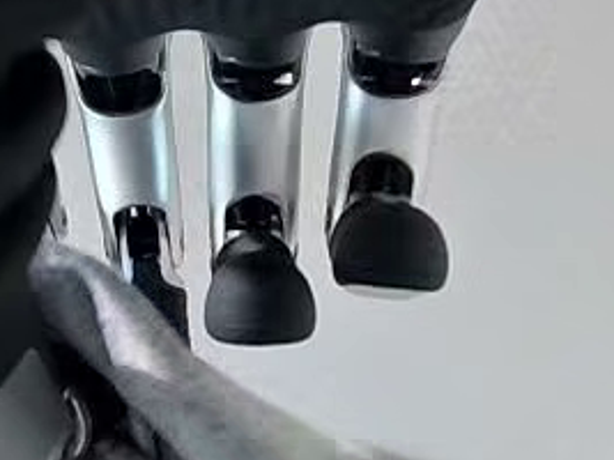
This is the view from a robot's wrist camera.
Operator: Estimate the distance from the camera to the spot at pixel (132, 454). Use mm.
Robot: 102 millimeters
Operator: Given 60 millimeters, is the spot at pixel (415, 279) nearer the camera than that?
Robot: Nope
Operator: closer to camera: the spot at pixel (143, 233) or the spot at pixel (507, 307)?
Robot: The spot at pixel (143, 233)
Operator: Depth-wise, the spot at pixel (152, 141) or the spot at pixel (594, 155): which comes first?
Robot: The spot at pixel (152, 141)
Operator: How far is the spot at pixel (431, 83) from where the picture was taken? Use mm.
Robot: 143 millimeters
